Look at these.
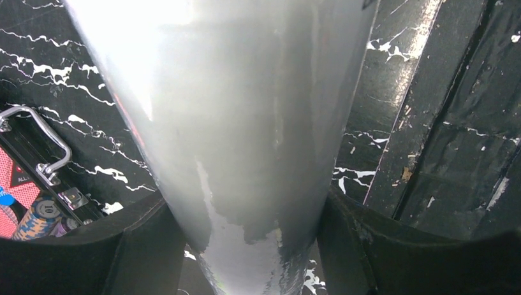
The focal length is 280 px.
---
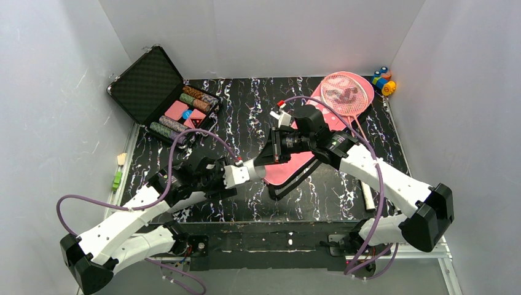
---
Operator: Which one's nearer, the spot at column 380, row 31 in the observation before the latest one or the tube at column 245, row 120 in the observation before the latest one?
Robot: The tube at column 245, row 120 in the observation before the latest one
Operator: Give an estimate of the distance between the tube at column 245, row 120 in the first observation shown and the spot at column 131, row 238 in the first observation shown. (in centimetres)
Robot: ~4.6 cm
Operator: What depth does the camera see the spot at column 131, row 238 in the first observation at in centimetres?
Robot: ~7.4 cm
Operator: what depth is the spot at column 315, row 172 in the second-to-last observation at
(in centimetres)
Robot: ~8.4 cm
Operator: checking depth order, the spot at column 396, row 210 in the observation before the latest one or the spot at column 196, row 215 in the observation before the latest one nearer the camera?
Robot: The spot at column 196, row 215 in the observation before the latest one
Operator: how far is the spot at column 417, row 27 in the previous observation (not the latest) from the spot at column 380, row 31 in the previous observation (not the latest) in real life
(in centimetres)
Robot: ~2.8 cm
